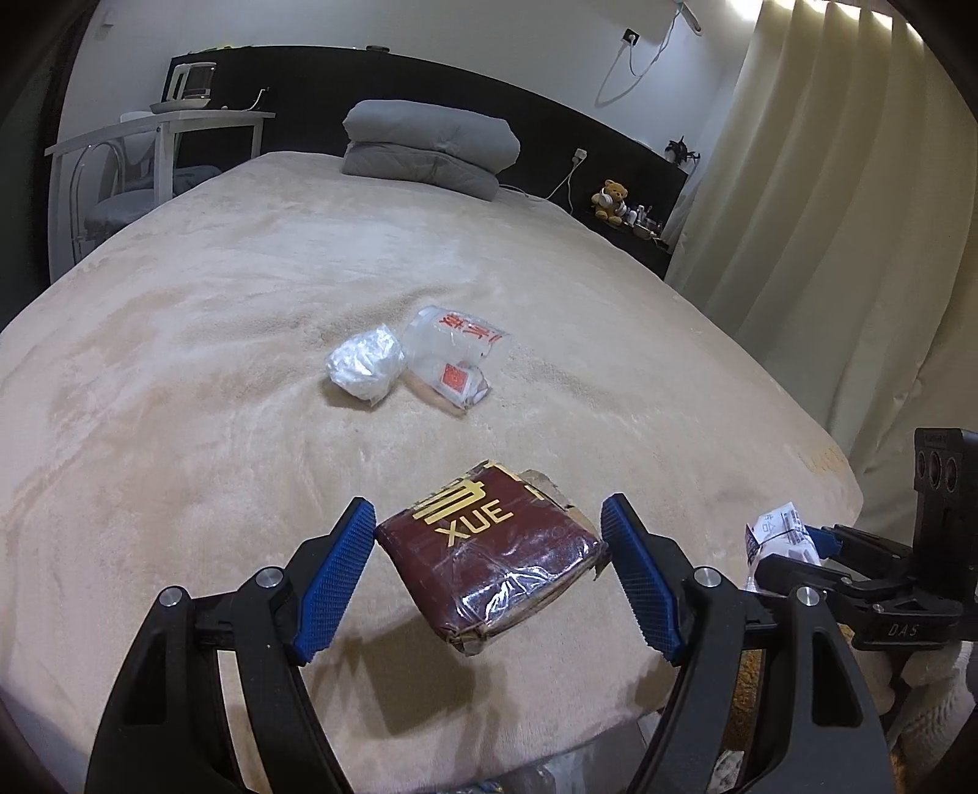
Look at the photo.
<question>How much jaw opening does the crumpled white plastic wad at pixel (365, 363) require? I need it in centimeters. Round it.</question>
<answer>Roughly 6 centimeters.</answer>
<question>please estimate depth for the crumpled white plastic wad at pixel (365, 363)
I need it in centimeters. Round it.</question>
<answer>Roughly 26 centimeters.</answer>
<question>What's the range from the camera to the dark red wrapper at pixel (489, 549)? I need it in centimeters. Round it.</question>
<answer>Roughly 10 centimeters.</answer>
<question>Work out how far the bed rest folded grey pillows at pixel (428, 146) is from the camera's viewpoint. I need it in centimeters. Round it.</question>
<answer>Roughly 114 centimeters.</answer>
